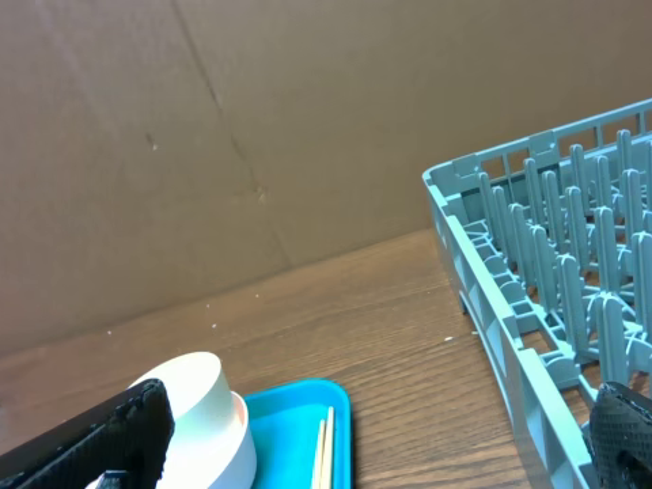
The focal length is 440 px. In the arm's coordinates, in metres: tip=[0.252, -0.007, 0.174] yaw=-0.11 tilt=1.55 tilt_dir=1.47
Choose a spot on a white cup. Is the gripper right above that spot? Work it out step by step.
White cup: at (200, 406)
Spot straight below the gripper: below the image
Error right in the image ≈ -0.156 m
Error up in the image ≈ 0.139 m
Image right, in the arm's axes = (cos(yaw), sin(yaw)) = (cos(-0.11), sin(-0.11)) = (0.994, -0.110)
Image up, in the arm's axes = (-sin(yaw), cos(yaw)) = (0.110, 0.994)
Move = error right × image right + error up × image up = -0.156 × (0.994, -0.110) + 0.139 × (0.110, 0.994) = (-0.140, 0.155) m
Goal = tip + move = (0.252, -0.007) + (-0.140, 0.155) = (0.112, 0.148) m
Distance to move = √((-0.140)² + 0.155²) = 0.209 m
Lined up (within 0.02 m)? 0.209 ≥ 0.02, so no
